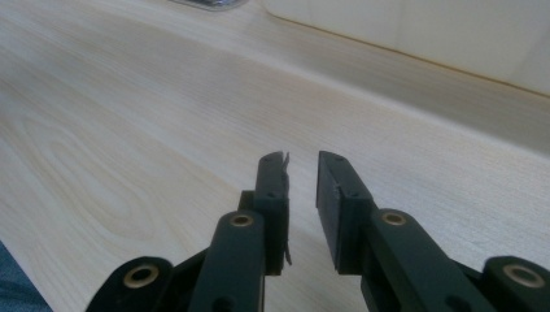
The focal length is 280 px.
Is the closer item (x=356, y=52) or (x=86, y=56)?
(x=356, y=52)

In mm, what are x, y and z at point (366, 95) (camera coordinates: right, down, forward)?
(55, -36, 168)

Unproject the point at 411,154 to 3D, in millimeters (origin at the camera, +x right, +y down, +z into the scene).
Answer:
(71, -1, 145)

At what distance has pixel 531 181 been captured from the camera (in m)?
0.125

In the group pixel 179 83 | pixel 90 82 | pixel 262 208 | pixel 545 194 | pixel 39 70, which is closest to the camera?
pixel 262 208

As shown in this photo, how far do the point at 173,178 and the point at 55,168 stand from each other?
111 mm

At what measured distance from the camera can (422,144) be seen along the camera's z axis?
0.146m

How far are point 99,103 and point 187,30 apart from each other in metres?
0.097

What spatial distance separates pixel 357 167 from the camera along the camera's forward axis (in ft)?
0.492

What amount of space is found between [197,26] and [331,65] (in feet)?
0.432

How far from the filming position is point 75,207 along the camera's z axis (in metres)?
0.193

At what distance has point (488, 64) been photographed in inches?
5.38

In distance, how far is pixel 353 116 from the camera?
16.4 cm

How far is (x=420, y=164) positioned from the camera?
14.2cm

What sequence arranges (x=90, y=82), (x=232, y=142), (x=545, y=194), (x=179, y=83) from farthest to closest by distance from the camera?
1. (x=90, y=82)
2. (x=179, y=83)
3. (x=232, y=142)
4. (x=545, y=194)

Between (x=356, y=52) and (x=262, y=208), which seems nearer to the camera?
(x=262, y=208)

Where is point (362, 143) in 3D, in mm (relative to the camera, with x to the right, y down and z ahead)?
(48, -7, 155)

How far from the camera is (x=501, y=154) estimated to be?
5.24 inches

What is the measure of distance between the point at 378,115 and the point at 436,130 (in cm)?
3.1

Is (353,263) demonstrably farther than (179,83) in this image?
No

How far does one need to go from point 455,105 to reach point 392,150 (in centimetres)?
4.2

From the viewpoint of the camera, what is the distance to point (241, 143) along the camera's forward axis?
177 mm

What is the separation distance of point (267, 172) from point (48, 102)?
0.895ft
